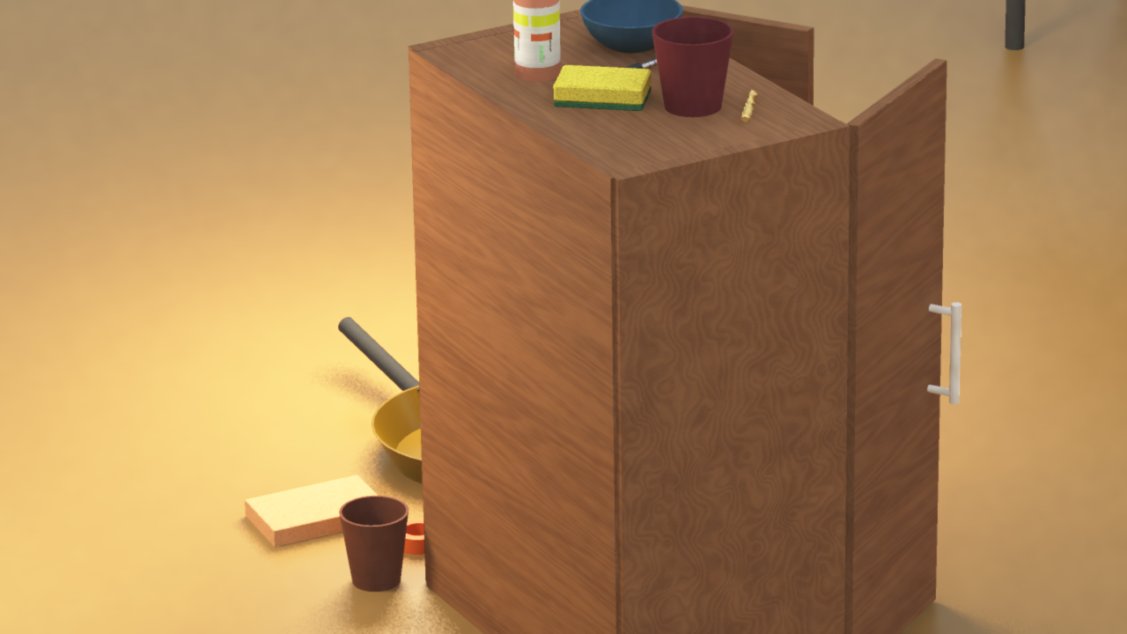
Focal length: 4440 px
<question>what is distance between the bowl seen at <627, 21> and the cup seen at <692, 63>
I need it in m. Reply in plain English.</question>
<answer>The actual distance between the bowl seen at <627, 21> and the cup seen at <692, 63> is close to 0.27 meters.</answer>
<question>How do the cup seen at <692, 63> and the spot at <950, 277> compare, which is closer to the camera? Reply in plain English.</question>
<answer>In the depth comparison of the cup seen at <692, 63> and the spot at <950, 277>, the closer one is the cup seen at <692, 63>.</answer>
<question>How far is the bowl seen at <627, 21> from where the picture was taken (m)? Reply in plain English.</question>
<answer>The bowl seen at <627, 21> appears at a camera distance of 4.71 meters.</answer>
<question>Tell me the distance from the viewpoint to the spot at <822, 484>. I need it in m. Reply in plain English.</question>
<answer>The distance between the lens and the spot at <822, 484> is 4.61 meters.</answer>
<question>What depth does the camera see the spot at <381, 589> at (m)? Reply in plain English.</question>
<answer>From the lens, the spot at <381, 589> is about 4.93 meters away.</answer>
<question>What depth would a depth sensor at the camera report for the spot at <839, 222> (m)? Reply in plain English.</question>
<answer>By my estimate, the spot at <839, 222> is 4.50 meters from the camera.</answer>
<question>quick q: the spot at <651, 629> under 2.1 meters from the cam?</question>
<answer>No</answer>
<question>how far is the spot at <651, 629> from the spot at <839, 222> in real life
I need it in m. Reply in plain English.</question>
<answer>Between the spot at <839, 222> and the spot at <651, 629>, the distance is 0.46 meters.</answer>
